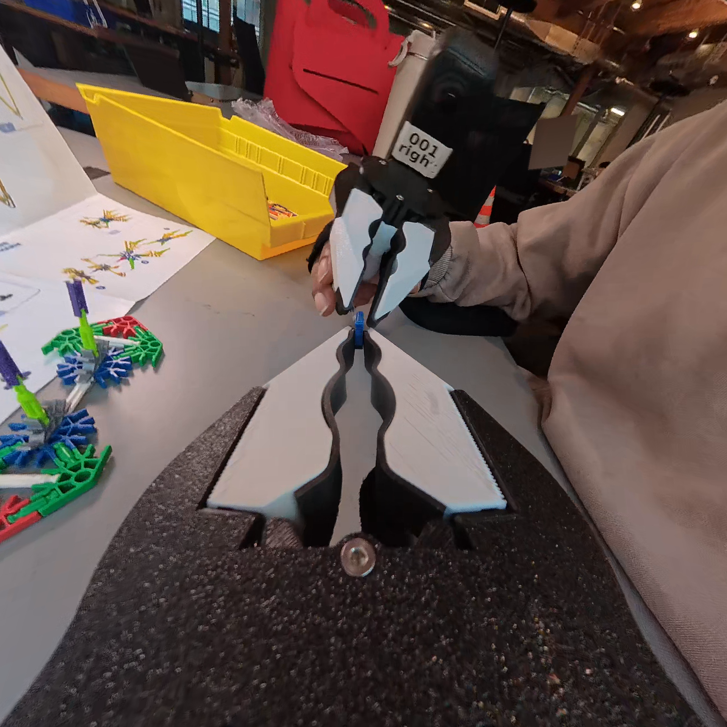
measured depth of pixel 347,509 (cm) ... 19
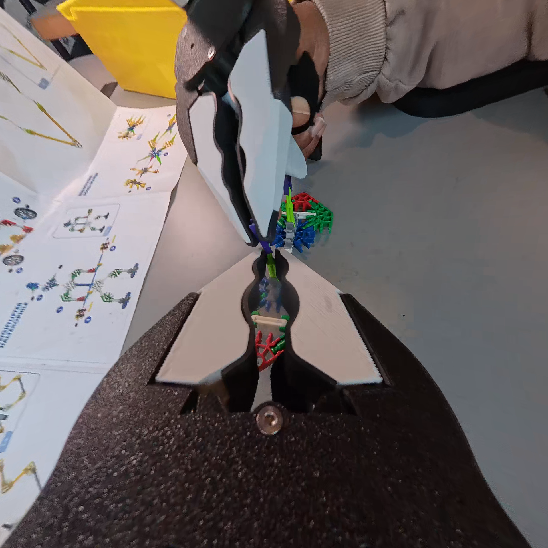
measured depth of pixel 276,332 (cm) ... 18
